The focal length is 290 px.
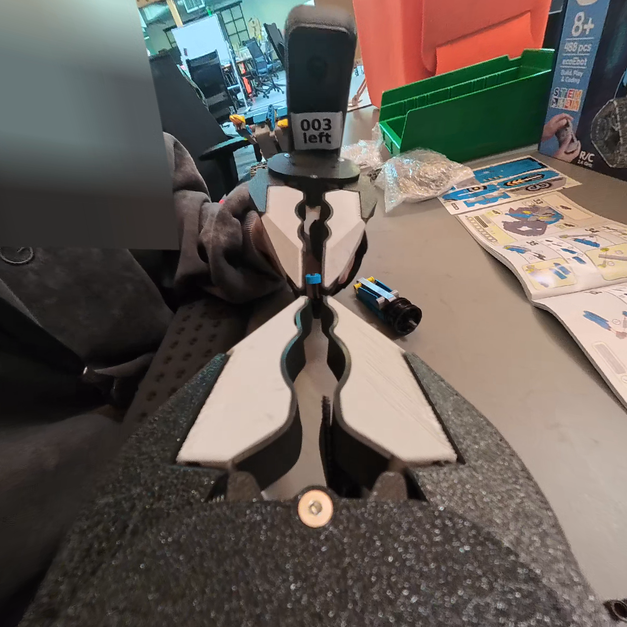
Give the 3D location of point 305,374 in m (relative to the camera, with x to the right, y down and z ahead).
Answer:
(-0.006, 0.060, 0.275)

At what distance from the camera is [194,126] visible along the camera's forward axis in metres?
1.25

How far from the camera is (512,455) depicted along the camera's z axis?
6.2 cm

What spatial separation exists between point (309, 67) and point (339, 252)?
133 millimetres

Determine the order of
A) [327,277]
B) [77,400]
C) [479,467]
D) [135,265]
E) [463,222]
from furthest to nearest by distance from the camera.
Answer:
1. [463,222]
2. [135,265]
3. [77,400]
4. [327,277]
5. [479,467]

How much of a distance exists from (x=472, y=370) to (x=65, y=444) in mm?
341

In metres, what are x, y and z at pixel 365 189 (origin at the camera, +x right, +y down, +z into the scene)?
(0.039, -0.090, 0.214)

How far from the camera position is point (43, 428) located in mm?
235

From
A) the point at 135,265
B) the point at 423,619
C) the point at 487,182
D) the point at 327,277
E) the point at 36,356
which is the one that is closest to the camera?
the point at 423,619

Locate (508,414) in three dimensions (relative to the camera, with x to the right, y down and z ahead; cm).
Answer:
(14.3, 7.4, 20.4)

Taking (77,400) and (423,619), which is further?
(77,400)

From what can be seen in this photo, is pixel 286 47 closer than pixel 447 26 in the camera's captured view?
Yes

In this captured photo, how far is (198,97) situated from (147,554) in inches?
68.23

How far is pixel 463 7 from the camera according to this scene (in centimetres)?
54.2

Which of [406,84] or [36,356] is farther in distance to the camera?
[406,84]

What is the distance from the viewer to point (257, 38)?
5.10m

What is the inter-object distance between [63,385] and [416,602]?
316 millimetres

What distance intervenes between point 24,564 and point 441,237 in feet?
1.61

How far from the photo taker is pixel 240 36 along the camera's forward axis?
5.10 meters

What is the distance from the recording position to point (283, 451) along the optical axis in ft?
0.23

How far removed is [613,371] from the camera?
201mm

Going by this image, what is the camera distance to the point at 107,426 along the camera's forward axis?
270 millimetres

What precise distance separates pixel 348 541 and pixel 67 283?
0.34m
